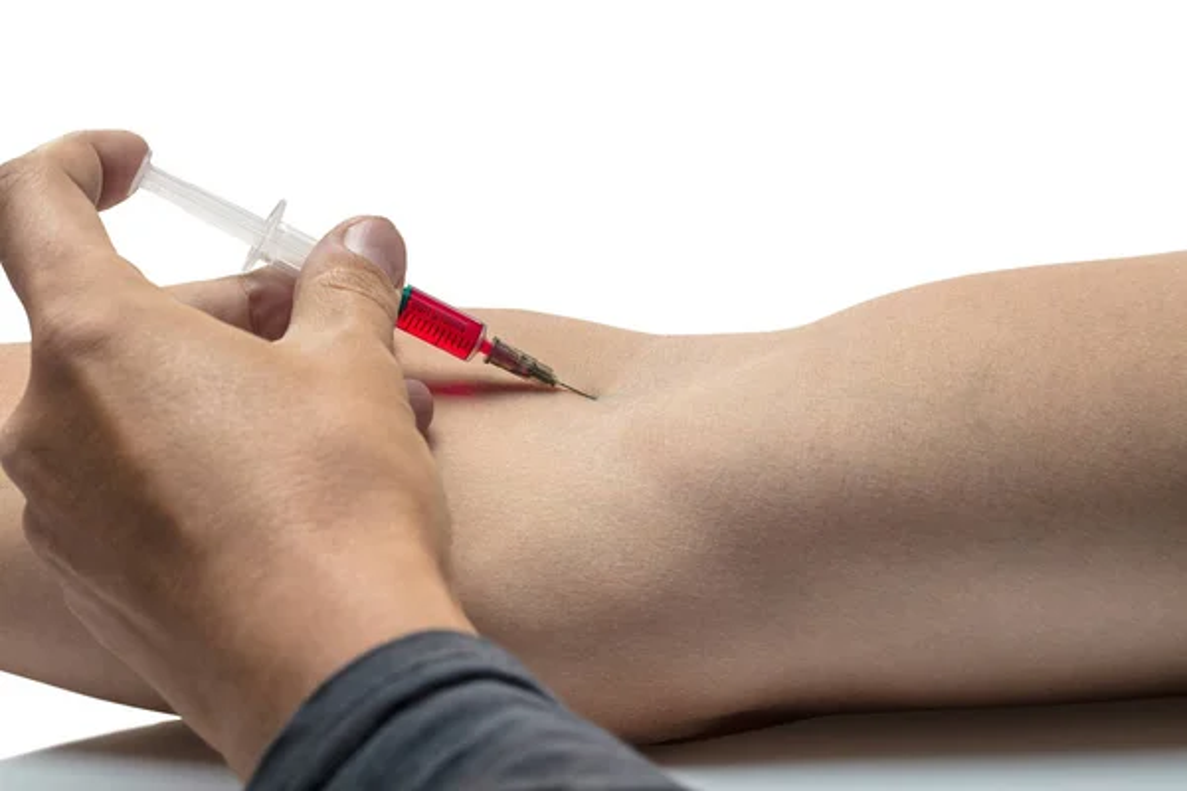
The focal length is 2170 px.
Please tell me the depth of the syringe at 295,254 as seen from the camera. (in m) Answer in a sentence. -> The range from the camera to the syringe at 295,254 is 0.328 m.
